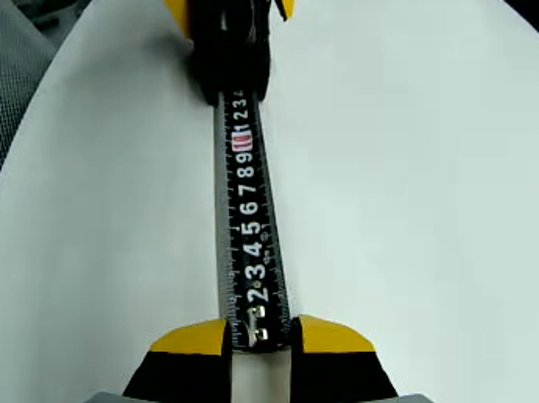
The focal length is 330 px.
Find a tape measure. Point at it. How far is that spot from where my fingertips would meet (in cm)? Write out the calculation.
Where the fingertips would meet: at (270, 305), depth ~ 12.5 cm
Tape measure: at (253, 288), depth ~ 12.2 cm
Forward = object depth - fingertip depth = 12.2 - 12.5 = -0.3 cm
Right of the fingertips ~ -0.7 cm
Down from the fingertips ~ -0.9 cm
Distance = sqrt(forward**2 + right**2 + down**2) = sqrt((-0.3)**2 + (-0.7)**2 + (-0.9)**2) = 1.2 cm
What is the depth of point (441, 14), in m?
0.27
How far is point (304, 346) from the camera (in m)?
0.09
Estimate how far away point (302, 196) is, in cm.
16.0
